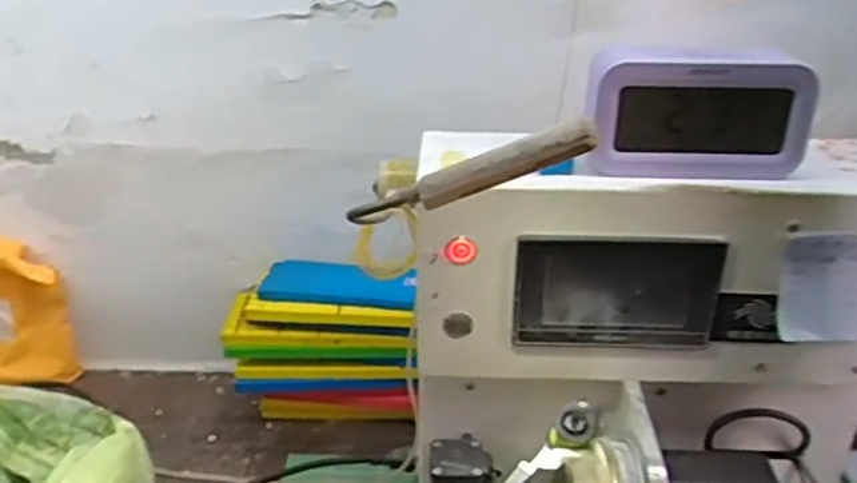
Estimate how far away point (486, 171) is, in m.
0.407
